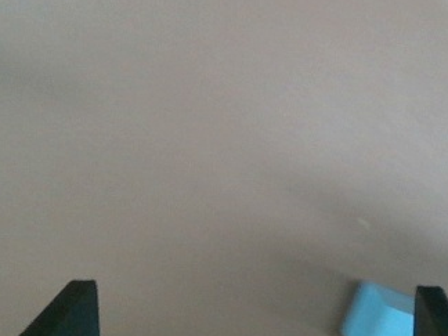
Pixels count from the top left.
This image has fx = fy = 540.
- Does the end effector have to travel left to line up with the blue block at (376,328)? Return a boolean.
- false
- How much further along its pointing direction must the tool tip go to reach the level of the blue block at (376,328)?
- About 324 mm.
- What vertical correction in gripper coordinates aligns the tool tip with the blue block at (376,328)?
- Down 170 mm.
